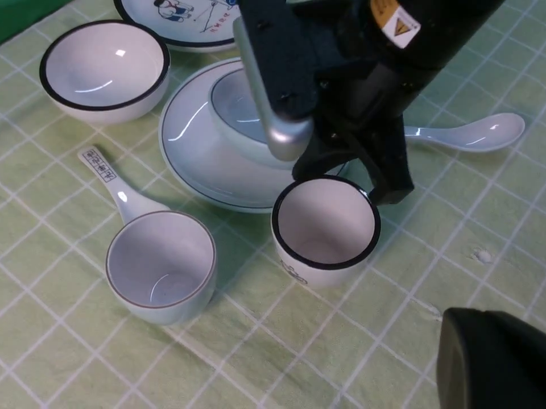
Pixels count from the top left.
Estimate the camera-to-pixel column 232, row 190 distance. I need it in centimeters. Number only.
45.0
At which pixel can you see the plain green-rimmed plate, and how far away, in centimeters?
column 188, row 153, 46.9 cm
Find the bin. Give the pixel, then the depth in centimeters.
Not in frame
